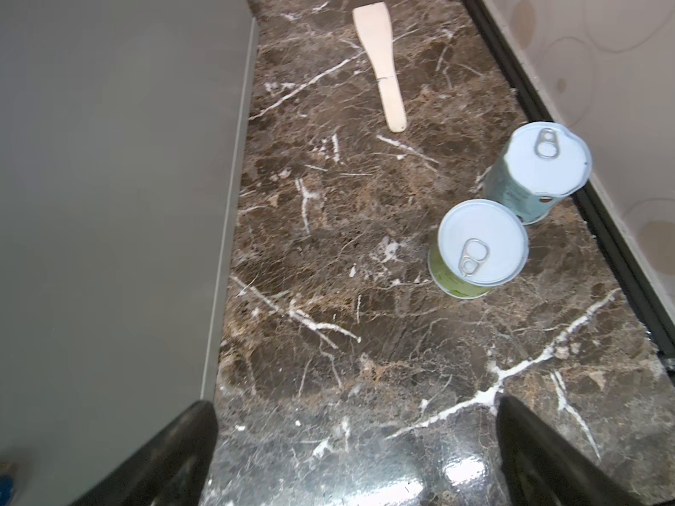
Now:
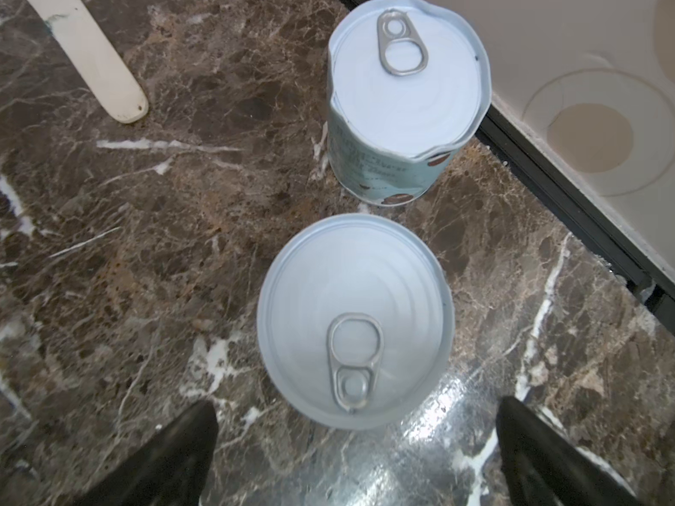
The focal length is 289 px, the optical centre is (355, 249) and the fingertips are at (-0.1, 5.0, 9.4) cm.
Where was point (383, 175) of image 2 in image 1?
[513, 198]
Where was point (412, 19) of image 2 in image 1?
[558, 135]
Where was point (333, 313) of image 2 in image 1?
[471, 236]
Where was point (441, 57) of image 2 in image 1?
[566, 156]
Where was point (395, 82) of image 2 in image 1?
[538, 159]
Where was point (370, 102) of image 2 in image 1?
[523, 163]
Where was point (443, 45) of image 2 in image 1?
[569, 152]
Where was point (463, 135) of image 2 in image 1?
[563, 193]
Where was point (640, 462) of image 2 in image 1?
[612, 442]
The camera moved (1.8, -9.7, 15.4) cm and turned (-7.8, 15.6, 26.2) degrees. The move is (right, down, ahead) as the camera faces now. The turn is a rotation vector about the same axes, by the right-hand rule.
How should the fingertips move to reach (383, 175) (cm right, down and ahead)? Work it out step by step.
Match in image 1: (513, 198)
Lens distortion: small
Corrected for the turn = (513, 198) rotated by (7.8, -15.6, -26.2) degrees = (385, 118)
Disparity in y = 118 - 175 = -57 px
Pixels from centre = 118 - 249 = -131 px
Depth = (focal length × move down - pixels from centre × move ahead) / disparity = (289 × (-9.7) - (-131) × 15.4) / (-57) = (-2803.3 - (-2017.4)) / (-57) = -785.9 / (-57) = 13.8 cm
Right of the camera ≈ 1.3 cm
Down from the camera ≈ -3.3 cm
Offset = (right, down, depth) - fingertips = (1.3, -3.3, 13.8) - (-0.1, 5.0, 9.4) = (1.4, -8.3, 4.4) cm
Is that point where the fingertips would close? no
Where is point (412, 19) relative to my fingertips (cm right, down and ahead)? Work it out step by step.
Match in image 1: (558, 135)
Lens distortion: small, but non-square pixels can throw off triangulation
Estimated depth ≈ 13.3 cm
Right of the camera ≈ 2.6 cm
Down from the camera ≈ -9.9 cm
Offset = (right, down, depth) - fingertips = (2.6, -9.9, 13.3) - (-0.1, 5.0, 9.4) = (2.7, -14.9, 3.9) cm
Is that point where the fingertips would close? no
